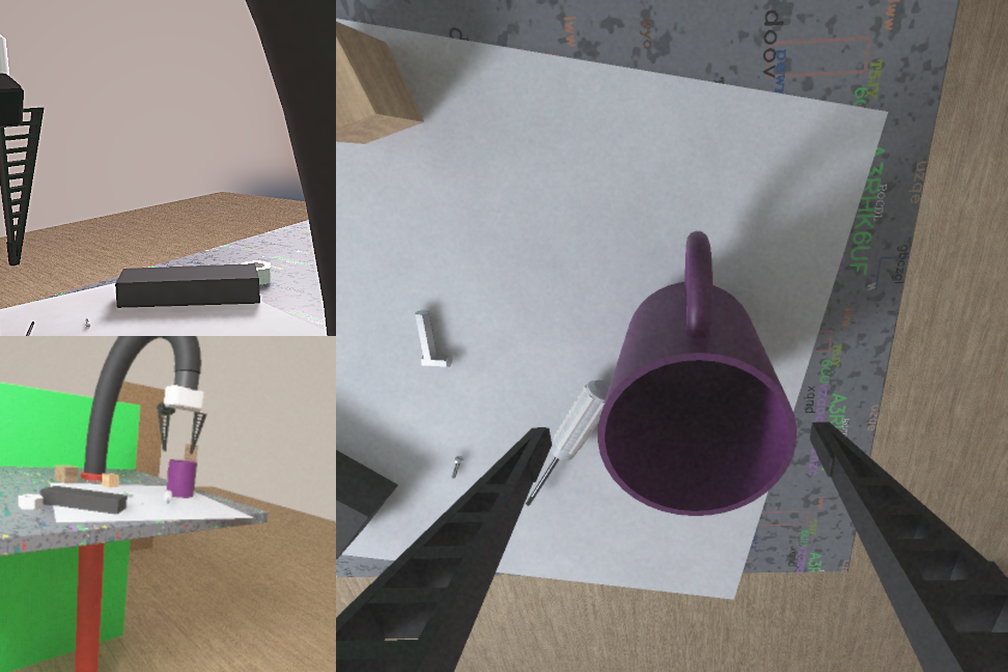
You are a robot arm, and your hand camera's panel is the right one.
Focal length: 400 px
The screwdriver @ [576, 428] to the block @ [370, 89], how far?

19.8 centimetres

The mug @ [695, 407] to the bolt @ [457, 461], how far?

17.8 centimetres

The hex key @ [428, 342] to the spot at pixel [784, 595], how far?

191.2 centimetres

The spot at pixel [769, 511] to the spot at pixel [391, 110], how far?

33.9 centimetres

